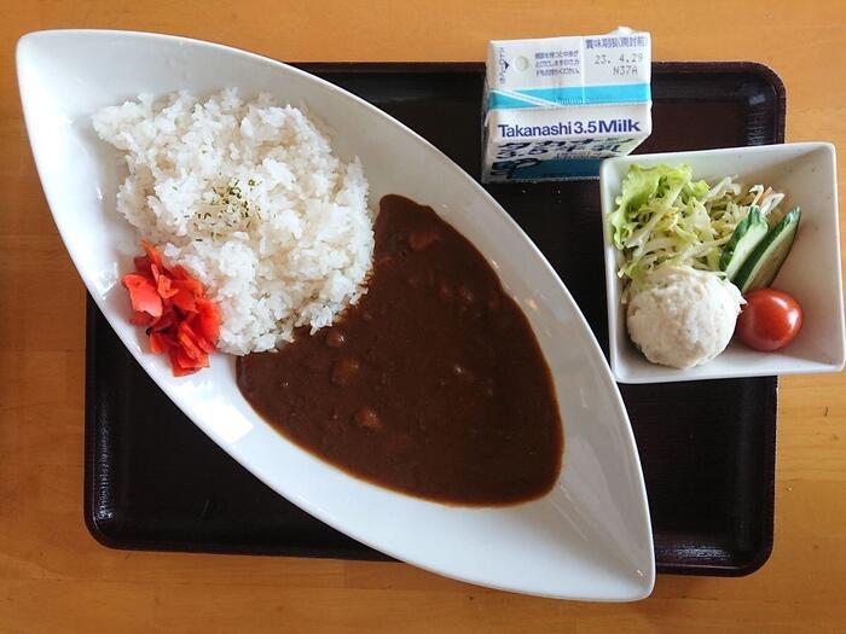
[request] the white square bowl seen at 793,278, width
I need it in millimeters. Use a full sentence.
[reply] The width across the white square bowl seen at 793,278 works out to 146 millimeters.
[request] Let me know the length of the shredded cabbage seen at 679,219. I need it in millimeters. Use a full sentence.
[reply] The span of the shredded cabbage seen at 679,219 along its longest direction is 93 millimeters.
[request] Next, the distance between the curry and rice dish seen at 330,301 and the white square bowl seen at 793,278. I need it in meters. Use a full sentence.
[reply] In the real scene, the curry and rice dish seen at 330,301 and the white square bowl seen at 793,278 are separated by 0.253 meters, point to point.
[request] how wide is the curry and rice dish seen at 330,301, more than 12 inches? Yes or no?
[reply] No.
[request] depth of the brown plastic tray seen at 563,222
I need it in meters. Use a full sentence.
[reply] The distance from the camera to the brown plastic tray seen at 563,222 is 0.563 meters.
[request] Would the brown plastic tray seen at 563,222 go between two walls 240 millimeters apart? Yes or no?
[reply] No.
